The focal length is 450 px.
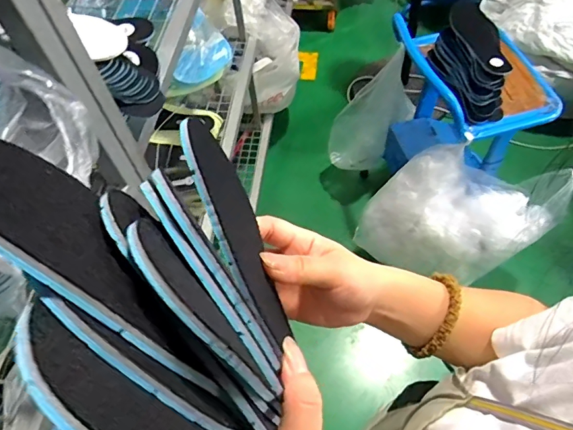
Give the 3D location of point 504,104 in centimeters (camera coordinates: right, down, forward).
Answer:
(52.3, -26.5, 104.2)

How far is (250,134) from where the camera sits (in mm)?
1587

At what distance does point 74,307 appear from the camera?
12.4 cm

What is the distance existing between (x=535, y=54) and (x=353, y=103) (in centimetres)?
69.9

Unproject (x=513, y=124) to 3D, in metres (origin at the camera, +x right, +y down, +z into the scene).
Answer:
(0.542, -0.217, 1.034)

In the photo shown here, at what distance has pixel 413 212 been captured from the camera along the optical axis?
1.114m

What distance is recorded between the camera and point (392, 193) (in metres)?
1.132

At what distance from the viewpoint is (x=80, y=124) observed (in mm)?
369

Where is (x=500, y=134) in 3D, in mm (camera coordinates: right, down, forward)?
(513, -192, 1037)

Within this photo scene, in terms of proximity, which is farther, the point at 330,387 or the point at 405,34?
the point at 330,387

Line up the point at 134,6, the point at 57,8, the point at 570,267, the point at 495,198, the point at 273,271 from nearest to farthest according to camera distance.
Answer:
the point at 273,271 → the point at 57,8 → the point at 134,6 → the point at 495,198 → the point at 570,267

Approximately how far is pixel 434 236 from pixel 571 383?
0.936 m

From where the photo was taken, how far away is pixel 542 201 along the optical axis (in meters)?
1.152

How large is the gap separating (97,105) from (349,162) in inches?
42.47

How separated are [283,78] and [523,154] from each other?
0.994 meters

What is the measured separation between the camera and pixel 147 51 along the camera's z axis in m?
0.610

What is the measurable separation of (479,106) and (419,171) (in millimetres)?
206

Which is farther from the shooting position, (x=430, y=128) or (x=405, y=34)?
(x=430, y=128)

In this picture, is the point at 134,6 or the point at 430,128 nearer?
the point at 134,6

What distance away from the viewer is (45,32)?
1.251 ft

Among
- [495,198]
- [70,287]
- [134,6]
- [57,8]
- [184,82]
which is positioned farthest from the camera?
[495,198]

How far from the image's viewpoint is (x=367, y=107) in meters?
1.382

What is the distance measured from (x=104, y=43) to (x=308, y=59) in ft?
5.228
